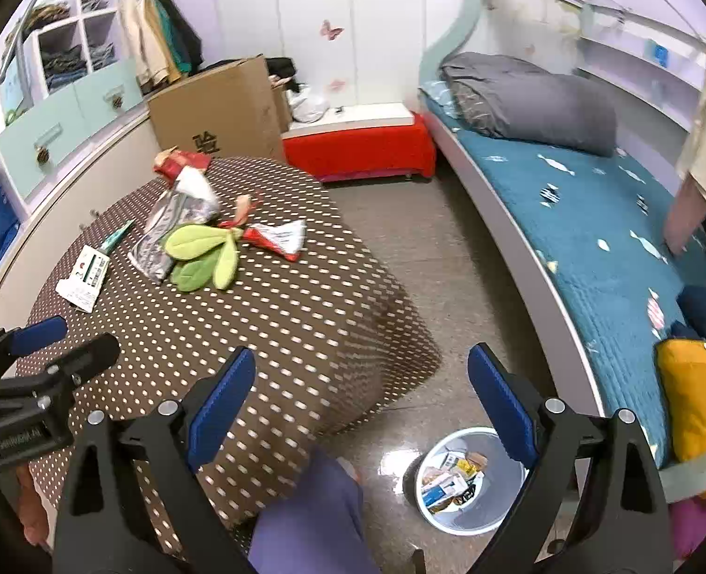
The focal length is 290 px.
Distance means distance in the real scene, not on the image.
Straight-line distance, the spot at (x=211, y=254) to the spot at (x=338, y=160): 1294mm.
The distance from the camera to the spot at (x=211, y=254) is 252mm.
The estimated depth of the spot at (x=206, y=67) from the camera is 1022mm.
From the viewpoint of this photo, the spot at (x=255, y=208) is 308mm away.
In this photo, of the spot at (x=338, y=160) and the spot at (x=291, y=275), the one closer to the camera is the spot at (x=291, y=275).
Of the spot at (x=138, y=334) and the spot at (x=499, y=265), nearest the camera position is the spot at (x=138, y=334).
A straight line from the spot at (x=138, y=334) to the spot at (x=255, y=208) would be 189mm long.
